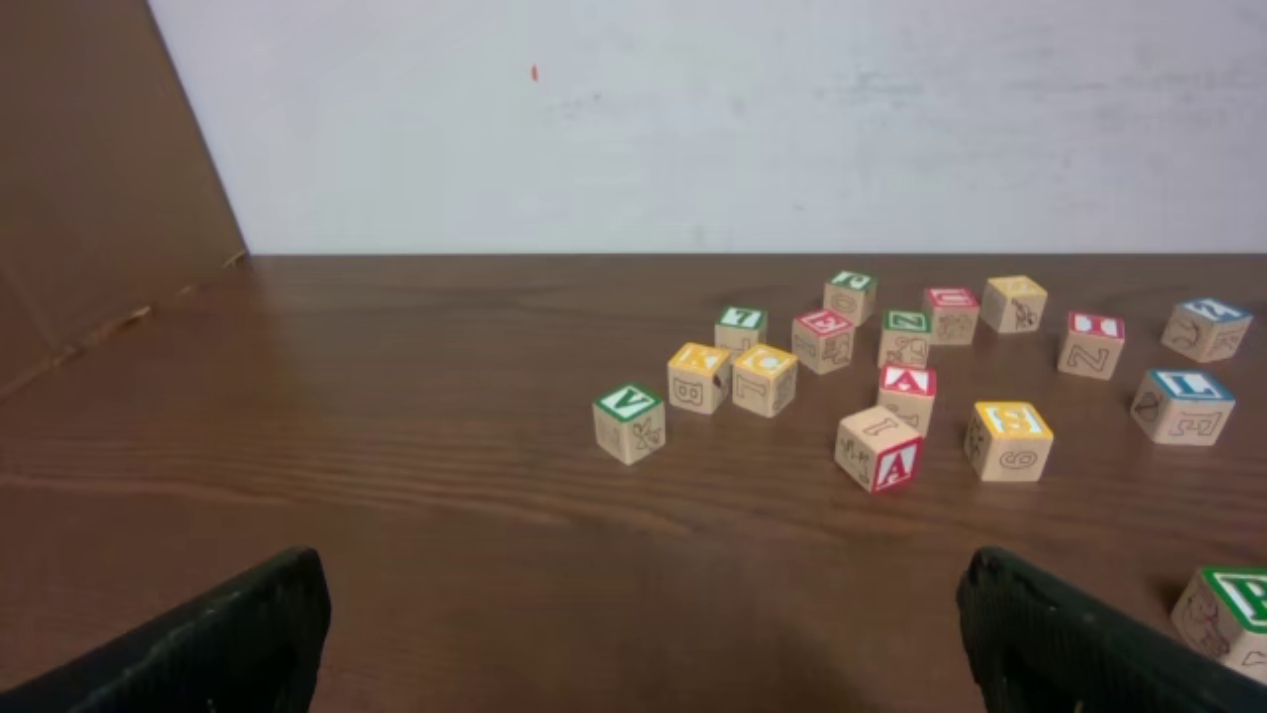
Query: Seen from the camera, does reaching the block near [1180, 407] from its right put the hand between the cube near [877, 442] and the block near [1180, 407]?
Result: No.
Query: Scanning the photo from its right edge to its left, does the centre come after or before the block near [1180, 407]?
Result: After.
